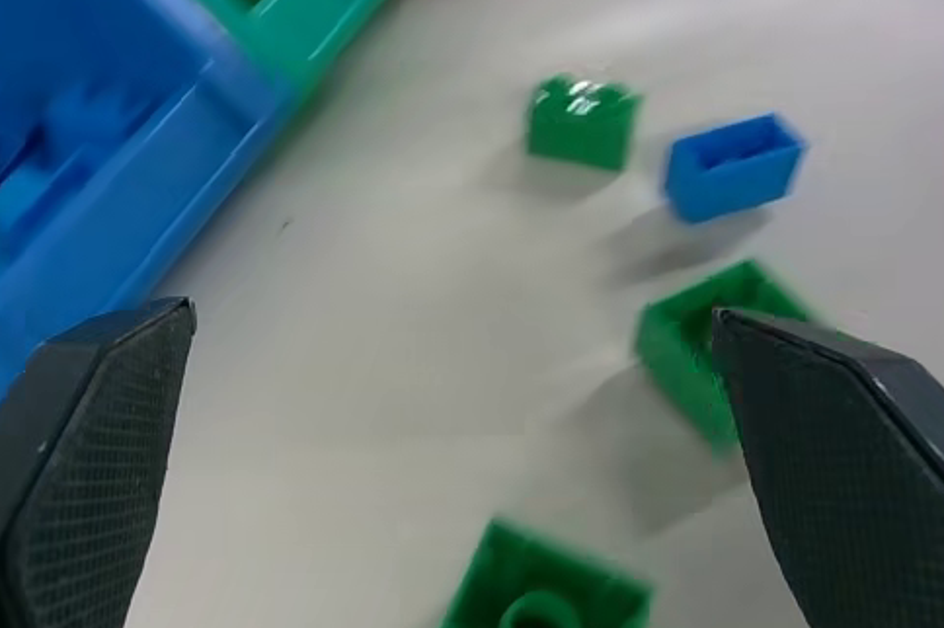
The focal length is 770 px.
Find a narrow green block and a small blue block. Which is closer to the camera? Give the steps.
Narrow green block: pixel (580, 117), depth: about 23.0 cm
Small blue block: pixel (726, 170), depth: about 20.3 cm
Depths: 20.3 < 23.0
Answer: small blue block
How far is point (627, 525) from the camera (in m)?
0.164
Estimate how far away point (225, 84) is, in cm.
21.4
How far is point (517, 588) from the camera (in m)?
0.142
